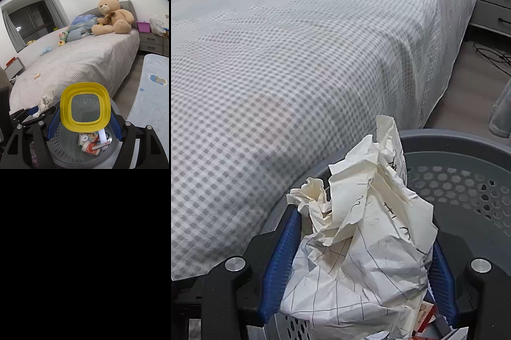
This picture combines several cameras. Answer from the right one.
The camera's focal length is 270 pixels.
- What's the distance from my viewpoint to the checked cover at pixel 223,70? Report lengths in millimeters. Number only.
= 226
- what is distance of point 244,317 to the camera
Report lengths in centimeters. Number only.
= 6.5
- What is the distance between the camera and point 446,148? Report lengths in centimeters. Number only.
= 23.2
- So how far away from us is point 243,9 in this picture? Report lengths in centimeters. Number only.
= 35.1
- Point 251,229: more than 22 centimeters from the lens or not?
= No
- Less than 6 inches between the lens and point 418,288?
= Yes
